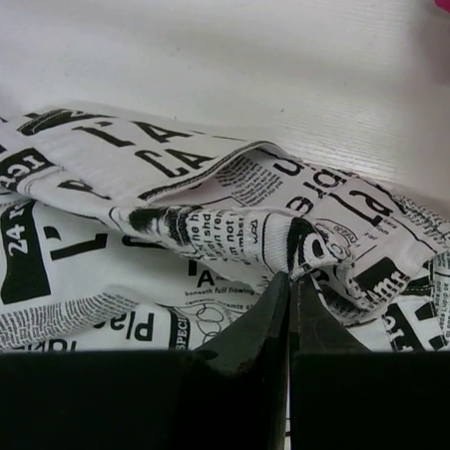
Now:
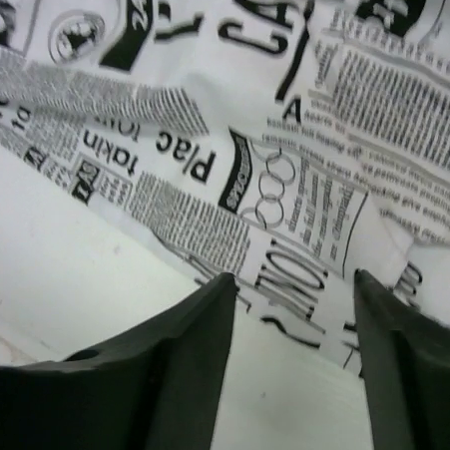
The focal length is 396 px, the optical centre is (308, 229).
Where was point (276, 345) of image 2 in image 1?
hidden
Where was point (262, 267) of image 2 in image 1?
hidden
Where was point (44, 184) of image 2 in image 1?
out of view
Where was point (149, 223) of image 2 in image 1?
hidden
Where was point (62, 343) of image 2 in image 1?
out of view
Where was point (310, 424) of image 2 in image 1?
out of view
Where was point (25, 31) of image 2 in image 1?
out of view
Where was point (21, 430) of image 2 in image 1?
on the gripper
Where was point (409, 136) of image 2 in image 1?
hidden
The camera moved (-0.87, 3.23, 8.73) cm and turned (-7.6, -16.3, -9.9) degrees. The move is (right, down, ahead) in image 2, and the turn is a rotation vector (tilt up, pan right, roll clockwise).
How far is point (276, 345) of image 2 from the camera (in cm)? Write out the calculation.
Same point in image 1: hidden, so can't triangulate
Depth ≈ 25.1 cm
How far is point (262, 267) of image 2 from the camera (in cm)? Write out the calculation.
Same point in image 1: hidden, so can't triangulate
Depth ≈ 25.1 cm
